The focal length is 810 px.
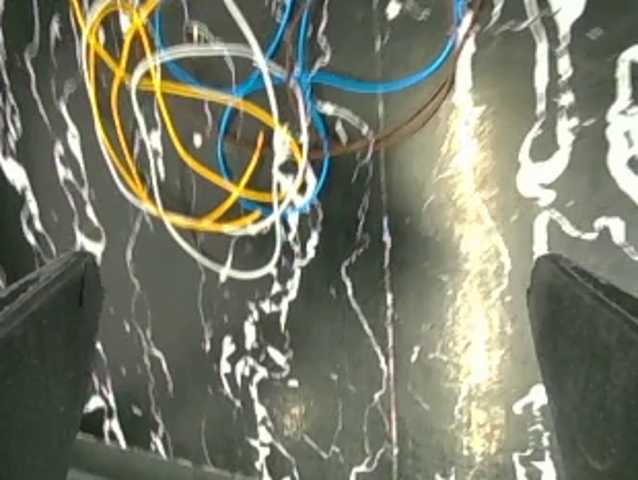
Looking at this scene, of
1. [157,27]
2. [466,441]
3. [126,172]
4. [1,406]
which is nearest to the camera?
[1,406]

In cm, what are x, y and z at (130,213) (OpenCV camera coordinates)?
(-11.2, -1.6, 47.9)

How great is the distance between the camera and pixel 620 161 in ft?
1.08

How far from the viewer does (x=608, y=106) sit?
32.8 cm

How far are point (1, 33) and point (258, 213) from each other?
22.2 centimetres

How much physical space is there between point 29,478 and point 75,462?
478 mm

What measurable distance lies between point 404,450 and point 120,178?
224mm

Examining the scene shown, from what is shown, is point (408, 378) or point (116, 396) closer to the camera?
point (408, 378)

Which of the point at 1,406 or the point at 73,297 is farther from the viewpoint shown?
the point at 73,297

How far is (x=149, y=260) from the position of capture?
480 millimetres

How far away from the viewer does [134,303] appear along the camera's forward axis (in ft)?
1.62

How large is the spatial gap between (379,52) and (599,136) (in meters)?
0.11

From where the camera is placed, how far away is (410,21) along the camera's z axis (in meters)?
0.36

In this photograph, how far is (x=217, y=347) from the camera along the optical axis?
1.529 feet

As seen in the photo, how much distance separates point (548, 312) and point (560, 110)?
0.22 m

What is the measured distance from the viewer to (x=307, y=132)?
0.40 metres

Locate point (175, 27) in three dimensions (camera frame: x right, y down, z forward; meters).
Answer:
(-0.078, -0.116, 0.434)

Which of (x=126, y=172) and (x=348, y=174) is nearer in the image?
(x=348, y=174)

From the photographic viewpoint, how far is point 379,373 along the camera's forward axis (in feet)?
1.36

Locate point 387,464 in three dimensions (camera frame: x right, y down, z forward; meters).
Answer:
(0.035, 0.114, 0.423)

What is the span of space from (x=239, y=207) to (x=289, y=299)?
0.184ft

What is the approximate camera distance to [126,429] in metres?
0.52

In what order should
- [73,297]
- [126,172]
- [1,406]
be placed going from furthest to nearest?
[126,172], [73,297], [1,406]
